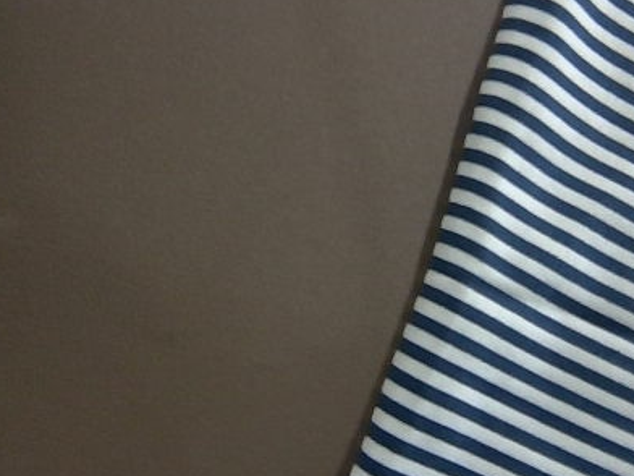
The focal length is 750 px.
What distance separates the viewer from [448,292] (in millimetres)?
168

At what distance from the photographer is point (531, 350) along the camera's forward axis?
0.565 ft

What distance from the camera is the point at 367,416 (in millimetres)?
168

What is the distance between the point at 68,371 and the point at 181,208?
42mm

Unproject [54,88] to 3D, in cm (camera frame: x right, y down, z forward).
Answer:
(-5.7, -3.2, 16.2)

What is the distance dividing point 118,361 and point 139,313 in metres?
0.011

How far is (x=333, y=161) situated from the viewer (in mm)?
167

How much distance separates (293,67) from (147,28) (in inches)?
1.30

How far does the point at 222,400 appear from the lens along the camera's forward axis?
164mm

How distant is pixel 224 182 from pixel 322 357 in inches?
1.74

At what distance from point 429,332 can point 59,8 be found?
10.8cm

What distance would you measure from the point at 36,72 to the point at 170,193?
3.9cm

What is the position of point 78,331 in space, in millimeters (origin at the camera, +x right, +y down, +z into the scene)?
(-51, 20, 161)

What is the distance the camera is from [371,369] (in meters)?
0.168

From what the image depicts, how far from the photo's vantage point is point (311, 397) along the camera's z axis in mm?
166

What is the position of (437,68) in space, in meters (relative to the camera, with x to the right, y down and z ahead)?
(0.028, -0.039, 0.171)

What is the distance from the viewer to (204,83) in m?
0.165

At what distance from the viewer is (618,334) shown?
0.176 m
